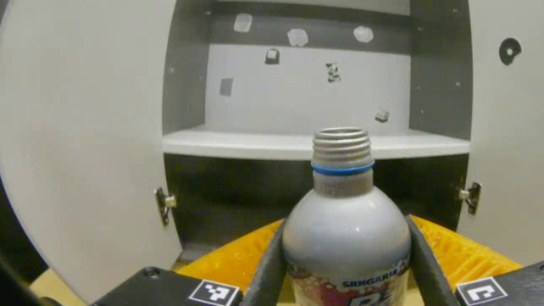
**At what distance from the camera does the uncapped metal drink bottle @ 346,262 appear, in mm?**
100mm

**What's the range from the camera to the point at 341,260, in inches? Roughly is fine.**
4in

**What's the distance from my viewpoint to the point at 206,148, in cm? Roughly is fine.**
34cm

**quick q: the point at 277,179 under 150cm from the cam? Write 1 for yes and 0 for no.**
1

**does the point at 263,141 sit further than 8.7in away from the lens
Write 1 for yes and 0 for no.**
1

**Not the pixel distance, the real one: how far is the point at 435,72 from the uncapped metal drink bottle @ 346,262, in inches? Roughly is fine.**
20in

